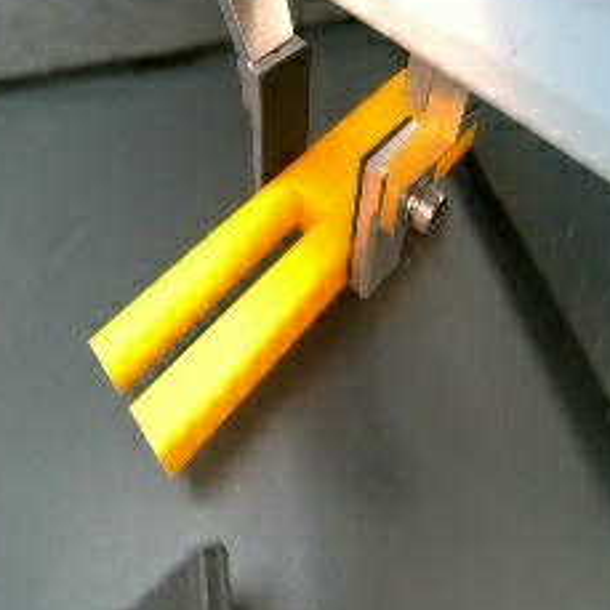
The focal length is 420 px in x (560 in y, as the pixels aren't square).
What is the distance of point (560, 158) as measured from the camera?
0.157 meters

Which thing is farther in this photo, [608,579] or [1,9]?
[1,9]

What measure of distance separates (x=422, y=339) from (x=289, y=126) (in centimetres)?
7.6

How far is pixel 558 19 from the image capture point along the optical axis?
5.7 centimetres

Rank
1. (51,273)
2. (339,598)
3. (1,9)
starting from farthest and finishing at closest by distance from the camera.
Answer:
(1,9)
(51,273)
(339,598)

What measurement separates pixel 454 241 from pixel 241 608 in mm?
129

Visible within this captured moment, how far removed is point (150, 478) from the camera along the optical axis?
0.131m

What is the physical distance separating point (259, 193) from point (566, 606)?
0.135m

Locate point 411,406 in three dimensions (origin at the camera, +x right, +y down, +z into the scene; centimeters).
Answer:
(3.6, 2.6, 14.1)

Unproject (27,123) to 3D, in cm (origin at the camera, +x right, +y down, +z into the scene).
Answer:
(-14.4, -7.1, 21.1)

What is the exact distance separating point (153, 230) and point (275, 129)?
0.214 ft

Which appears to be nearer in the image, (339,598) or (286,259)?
(339,598)

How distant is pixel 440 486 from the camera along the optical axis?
13.0 cm

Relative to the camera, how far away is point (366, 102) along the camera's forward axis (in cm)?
17.9

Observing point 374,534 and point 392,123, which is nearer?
point 374,534

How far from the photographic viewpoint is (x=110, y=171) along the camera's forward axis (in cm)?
19.4

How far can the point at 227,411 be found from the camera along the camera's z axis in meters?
0.125

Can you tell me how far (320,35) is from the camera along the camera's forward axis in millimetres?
241

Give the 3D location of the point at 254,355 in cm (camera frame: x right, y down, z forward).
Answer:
(-1.5, 1.1, 12.4)

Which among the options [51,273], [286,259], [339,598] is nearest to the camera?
[339,598]

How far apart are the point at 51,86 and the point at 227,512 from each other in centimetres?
20.6

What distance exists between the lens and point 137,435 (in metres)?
0.137

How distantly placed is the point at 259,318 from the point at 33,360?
89 millimetres
